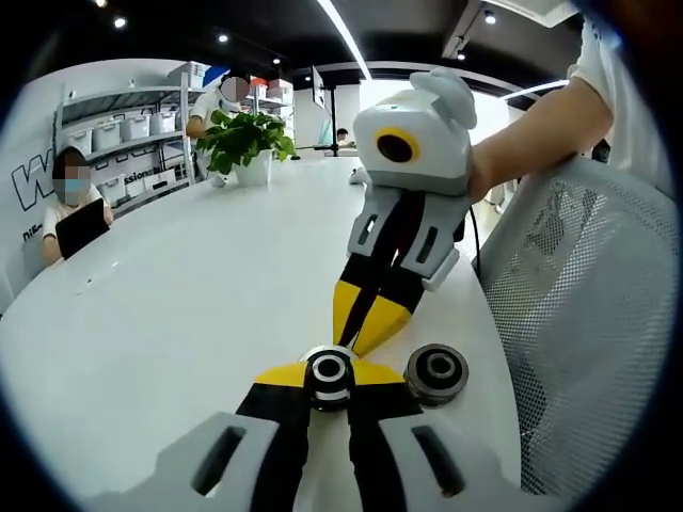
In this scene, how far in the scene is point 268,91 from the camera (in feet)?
11.137

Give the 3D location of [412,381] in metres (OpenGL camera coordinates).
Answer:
(0.045, -0.073, -0.114)

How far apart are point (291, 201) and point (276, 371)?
0.475 metres

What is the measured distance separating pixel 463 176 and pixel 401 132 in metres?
0.047

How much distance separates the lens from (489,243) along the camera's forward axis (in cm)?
24.5

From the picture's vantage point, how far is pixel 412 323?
177 mm

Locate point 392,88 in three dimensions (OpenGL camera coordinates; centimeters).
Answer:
(136.7, 423.2, -426.4)

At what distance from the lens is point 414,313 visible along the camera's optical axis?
0.187m

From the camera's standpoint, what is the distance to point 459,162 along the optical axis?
0.366 feet

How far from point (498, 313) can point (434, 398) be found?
0.161 metres

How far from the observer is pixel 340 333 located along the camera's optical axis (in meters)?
0.146

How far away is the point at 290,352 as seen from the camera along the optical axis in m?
0.154

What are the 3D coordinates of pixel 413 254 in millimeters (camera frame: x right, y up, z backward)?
(49, 3, -138)

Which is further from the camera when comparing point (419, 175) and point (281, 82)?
point (281, 82)

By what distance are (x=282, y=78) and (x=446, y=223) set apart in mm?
5723

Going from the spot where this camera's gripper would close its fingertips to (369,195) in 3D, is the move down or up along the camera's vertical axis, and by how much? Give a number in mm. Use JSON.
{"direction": "up", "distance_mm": 109}

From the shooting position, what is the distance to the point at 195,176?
202.4 cm

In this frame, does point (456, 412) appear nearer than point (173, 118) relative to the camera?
Yes

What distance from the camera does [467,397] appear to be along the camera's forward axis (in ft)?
0.362

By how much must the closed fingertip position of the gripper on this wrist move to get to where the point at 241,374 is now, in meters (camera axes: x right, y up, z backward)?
(-0.071, -0.023, -0.018)

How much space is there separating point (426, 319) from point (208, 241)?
1.114 ft

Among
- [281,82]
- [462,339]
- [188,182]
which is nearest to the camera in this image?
[462,339]

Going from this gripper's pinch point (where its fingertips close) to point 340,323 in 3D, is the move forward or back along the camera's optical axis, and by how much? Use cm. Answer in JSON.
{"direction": "forward", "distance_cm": 3.2}

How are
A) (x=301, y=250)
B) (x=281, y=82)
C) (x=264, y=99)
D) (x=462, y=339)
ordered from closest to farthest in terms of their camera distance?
(x=462, y=339) < (x=301, y=250) < (x=264, y=99) < (x=281, y=82)

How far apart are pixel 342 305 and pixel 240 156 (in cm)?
71.8

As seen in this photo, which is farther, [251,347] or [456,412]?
[251,347]

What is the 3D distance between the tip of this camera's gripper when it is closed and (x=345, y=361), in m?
0.015
